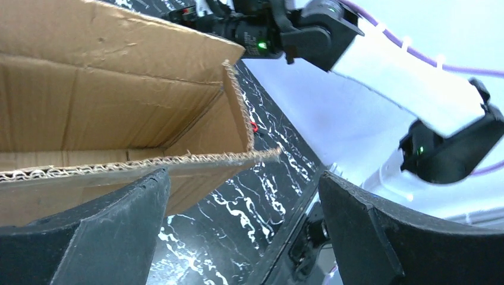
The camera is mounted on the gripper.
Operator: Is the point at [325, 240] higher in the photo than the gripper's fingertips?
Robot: No.
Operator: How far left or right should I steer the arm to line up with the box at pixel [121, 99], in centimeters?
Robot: From here, 15.2 centimeters to the left.
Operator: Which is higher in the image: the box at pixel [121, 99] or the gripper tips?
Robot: In the image, the box at pixel [121, 99] appears higher than the gripper tips.
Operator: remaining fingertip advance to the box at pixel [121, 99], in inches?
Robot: 6.3 inches ahead.
